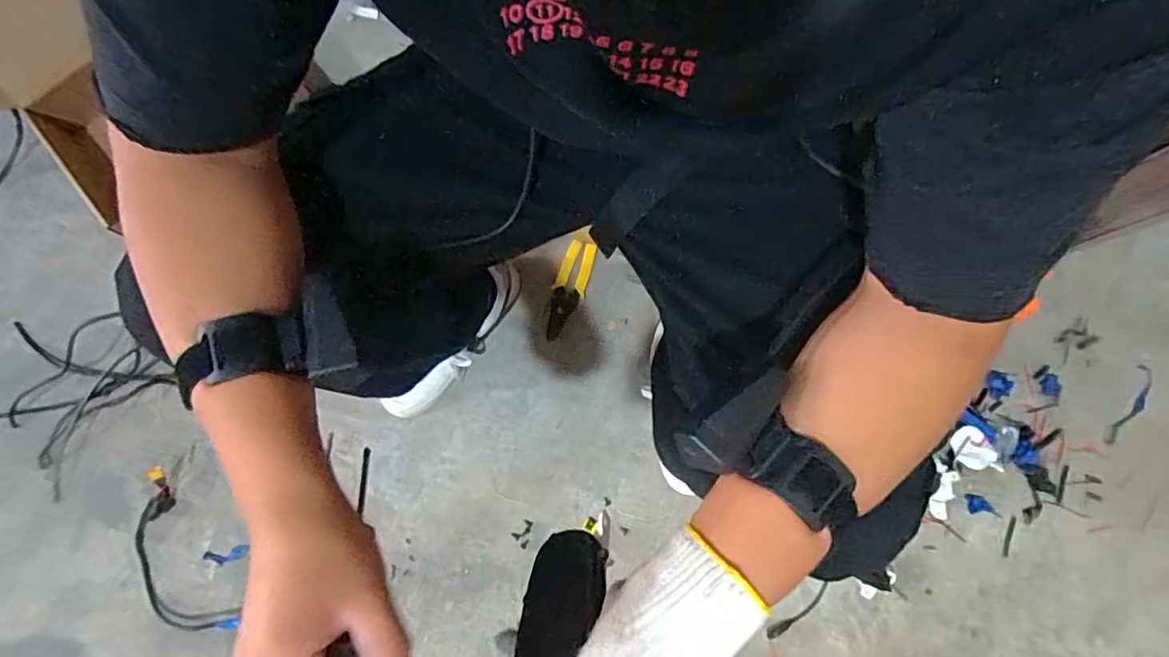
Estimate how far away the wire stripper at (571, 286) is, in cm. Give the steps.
Opposite edges: (586, 231), (550, 341)
Actual size ≈ 17.9 cm
Apparent size = √((586 − 550)² + (341 − 231)²) = 116 px
Focal length ≈ 570 px
Depth = focal length × actual size / apparent size = 570 × 17.9 / 116 = 88.0 cm
